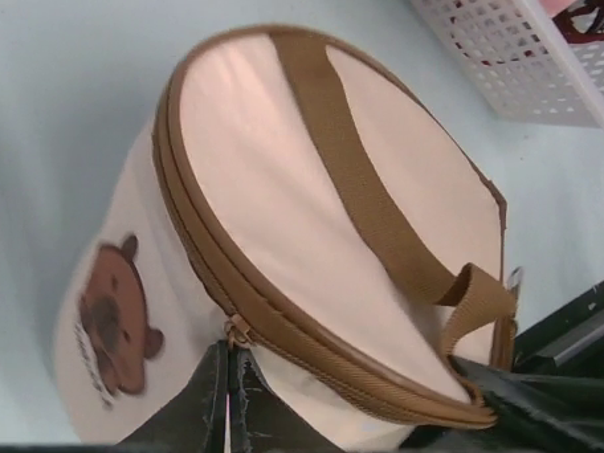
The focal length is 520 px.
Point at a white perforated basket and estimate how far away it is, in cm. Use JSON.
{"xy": [492, 23], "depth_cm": 34.5}
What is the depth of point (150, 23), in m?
0.319
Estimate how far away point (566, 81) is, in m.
0.339
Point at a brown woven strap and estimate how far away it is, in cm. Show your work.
Location: (481, 300)
Edge pixels: (272, 39), (478, 328)
Apparent size = √((478 − 272)² + (328 − 39)²) = 355 px
Physical size ≈ 13.5 cm
Distance from the camera = focal length × physical size / apparent size = 520 × 13.5 / 355 = 19.8 cm
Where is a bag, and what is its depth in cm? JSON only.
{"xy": [298, 217], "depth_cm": 17.2}
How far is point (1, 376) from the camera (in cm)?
30.0
